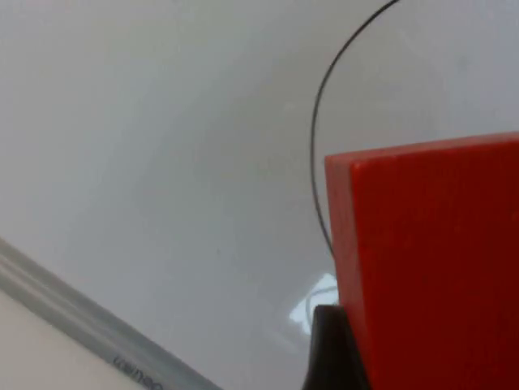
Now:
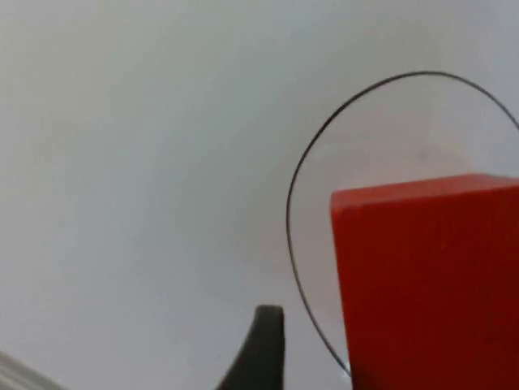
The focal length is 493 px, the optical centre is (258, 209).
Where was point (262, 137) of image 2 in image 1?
[293, 29]
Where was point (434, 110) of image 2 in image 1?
[476, 24]
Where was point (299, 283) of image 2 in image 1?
[311, 189]
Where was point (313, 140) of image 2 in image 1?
[347, 40]
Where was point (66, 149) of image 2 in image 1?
[74, 15]
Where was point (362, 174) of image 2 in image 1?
[393, 82]
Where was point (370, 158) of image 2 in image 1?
[403, 66]
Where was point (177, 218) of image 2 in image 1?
[190, 107]
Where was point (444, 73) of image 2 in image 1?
out of view
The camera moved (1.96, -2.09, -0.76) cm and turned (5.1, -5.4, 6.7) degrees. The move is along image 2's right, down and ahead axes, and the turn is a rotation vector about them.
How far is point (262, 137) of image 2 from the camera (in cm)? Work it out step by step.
In image 1: (293, 29)
Lens distortion: small
Without the rotation = (293, 29) rotated by (-5.1, 5.4, -6.7) degrees = (320, 70)
Shift in y = 70 − 137 = -67 px
Pixels from centre = 70 − 209 = -139 px
Depth = (focal length × move down − pixels from centre × move ahead) / shift = (493 × (-2.09) − (-139) × (-0.76)) / (-67) = (-1030.37 − 105.64) / (-67) = -1136.01 / (-67) = 17.0 cm
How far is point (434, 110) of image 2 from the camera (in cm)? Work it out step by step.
In image 1: (476, 24)
Lens distortion: small
Without the rotation = (476, 24) rotated by (-5.1, 5.4, -6.7) degrees = (505, 39)
Shift in x = 505 − 434 = 71 px
Pixels from centre = 505 − 258 = 247 px
Depth = (focal length × move right − pixels from centre × move ahead) / shift = (493 × 1.96 − 247 × (-0.76)) / 71 = (966.28 − (-187.72)) / 71 = 1154 / 71 = 16.3 cm
